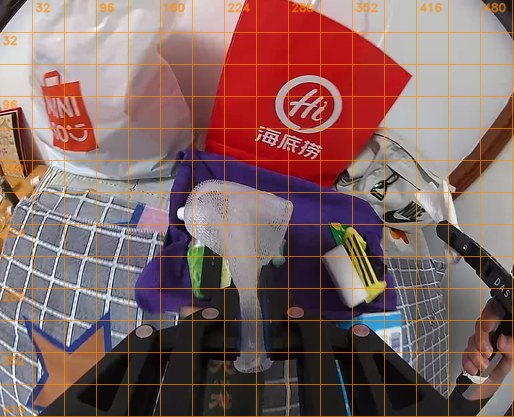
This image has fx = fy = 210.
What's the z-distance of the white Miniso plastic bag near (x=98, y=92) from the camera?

Around 12.7 cm.

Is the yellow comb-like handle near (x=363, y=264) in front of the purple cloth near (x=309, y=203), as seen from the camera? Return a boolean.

True

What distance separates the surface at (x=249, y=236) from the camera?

Around 11.1 cm.

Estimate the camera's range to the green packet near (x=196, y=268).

Around 20.6 cm.

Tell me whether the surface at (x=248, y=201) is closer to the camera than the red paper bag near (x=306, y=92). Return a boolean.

True

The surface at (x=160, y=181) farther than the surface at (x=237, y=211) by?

Around 17.1 cm.

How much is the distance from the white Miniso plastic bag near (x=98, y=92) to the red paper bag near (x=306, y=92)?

Around 22.4 cm.

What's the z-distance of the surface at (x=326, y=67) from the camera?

Around 19.7 cm.

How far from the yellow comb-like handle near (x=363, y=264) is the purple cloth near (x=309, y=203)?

Around 14.0 cm.

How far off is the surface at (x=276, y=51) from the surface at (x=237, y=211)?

Around 19.1 cm.

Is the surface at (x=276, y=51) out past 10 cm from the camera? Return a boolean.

True

